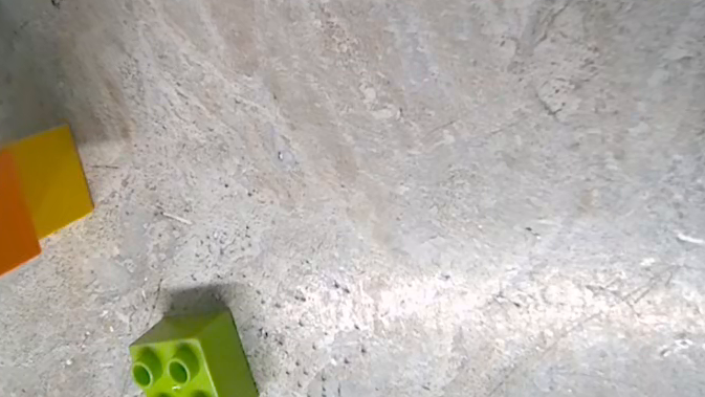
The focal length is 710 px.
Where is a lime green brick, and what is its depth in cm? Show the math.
Position in the image: (190, 366)
Edges: (144, 393), (245, 358)
Size in the image = √((245 − 144)² + (393 − 358)²) = 107 px
Actual size ≈ 3.6 cm
Distance = focal length × actual size / size in the image = 710 × 3.6 / 107 = 23.9 cm
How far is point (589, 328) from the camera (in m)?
0.186
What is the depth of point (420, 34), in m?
0.187
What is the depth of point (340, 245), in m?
0.214
